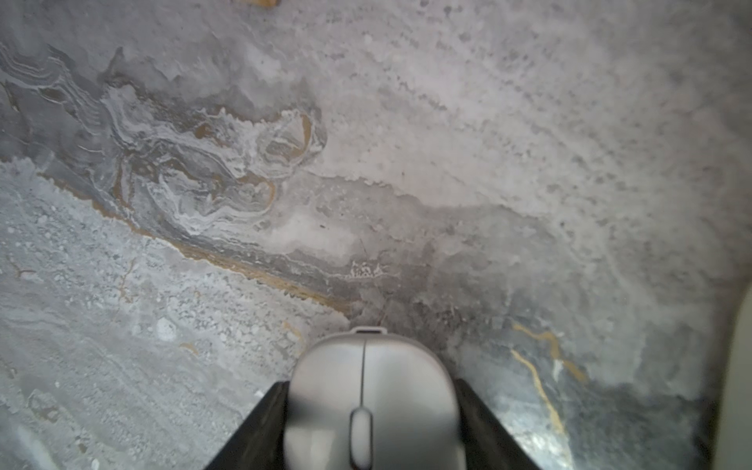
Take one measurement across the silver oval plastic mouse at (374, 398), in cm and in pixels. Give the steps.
True span ≈ 5.0 cm
Opposite edges: (287, 398), (456, 398)
Span in pixels = 456 − 287 = 169 px
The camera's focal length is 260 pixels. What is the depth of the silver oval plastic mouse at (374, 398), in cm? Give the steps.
Depth = focal length × true span / span in pixels = 260 × 5.0 / 169 = 7.7 cm
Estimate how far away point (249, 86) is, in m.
0.102
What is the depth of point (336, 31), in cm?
9.4
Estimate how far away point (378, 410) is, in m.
0.075
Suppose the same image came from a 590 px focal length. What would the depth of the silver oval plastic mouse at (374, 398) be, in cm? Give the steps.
Depth = focal length × true span / span in pixels = 590 × 5.0 / 169 = 17.5 cm
